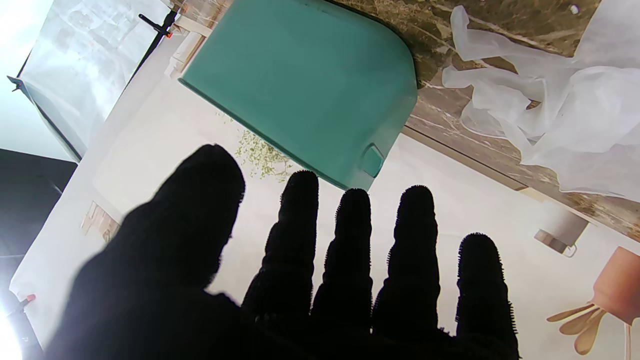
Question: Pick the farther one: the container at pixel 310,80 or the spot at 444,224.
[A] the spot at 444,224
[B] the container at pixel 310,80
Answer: [A] the spot at 444,224

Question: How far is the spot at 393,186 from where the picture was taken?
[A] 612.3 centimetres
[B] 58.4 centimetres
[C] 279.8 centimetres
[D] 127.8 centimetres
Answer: [B] 58.4 centimetres

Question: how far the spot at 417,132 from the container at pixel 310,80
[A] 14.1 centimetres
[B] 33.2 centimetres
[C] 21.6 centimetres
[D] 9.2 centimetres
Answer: [B] 33.2 centimetres

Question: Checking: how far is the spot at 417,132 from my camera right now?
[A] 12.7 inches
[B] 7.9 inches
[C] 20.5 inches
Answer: [C] 20.5 inches

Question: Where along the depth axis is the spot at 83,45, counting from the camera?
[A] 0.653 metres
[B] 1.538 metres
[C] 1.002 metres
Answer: [B] 1.538 metres

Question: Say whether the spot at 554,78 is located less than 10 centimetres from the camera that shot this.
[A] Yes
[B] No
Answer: [B] No

